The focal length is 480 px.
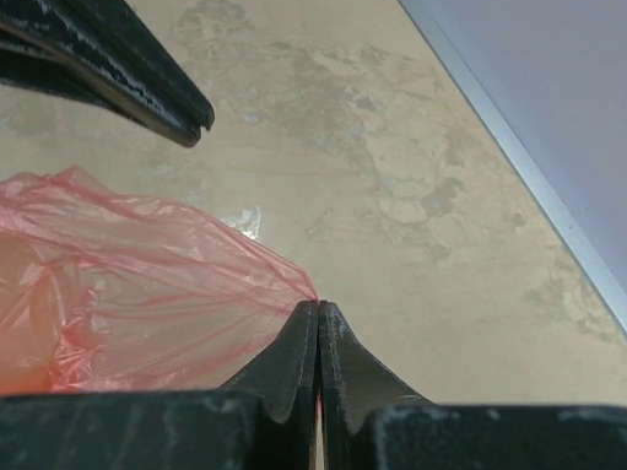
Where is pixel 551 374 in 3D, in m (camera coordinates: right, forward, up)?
(0.189, 0.373, -0.111)

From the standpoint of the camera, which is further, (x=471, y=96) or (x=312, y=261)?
(x=471, y=96)

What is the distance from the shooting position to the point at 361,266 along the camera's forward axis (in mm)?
412

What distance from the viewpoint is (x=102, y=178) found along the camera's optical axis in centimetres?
45.1

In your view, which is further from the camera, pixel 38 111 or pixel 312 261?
pixel 38 111

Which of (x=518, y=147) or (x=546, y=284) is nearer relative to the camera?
(x=546, y=284)

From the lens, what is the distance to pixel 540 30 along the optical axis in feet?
1.355

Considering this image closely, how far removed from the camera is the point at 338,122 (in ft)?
1.558

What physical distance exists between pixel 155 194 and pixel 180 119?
1.087 ft

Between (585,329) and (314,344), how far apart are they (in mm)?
363

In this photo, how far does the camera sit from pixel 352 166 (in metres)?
0.454

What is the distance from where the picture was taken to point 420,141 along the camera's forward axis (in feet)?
1.526

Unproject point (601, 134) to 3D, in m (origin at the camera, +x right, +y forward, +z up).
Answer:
(0.235, 0.388, 0.082)

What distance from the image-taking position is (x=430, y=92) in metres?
0.490

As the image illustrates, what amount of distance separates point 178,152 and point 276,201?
0.355 feet

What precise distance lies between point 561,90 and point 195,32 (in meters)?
0.369

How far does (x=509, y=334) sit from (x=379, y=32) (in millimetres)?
340

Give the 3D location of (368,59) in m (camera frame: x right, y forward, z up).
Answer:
(0.058, 0.508, 0.183)

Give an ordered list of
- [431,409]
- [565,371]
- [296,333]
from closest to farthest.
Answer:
[431,409]
[296,333]
[565,371]

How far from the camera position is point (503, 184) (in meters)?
0.445

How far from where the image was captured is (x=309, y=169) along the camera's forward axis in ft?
1.485

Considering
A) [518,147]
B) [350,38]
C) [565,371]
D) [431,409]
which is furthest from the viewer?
[350,38]

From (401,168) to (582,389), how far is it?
9.44 inches
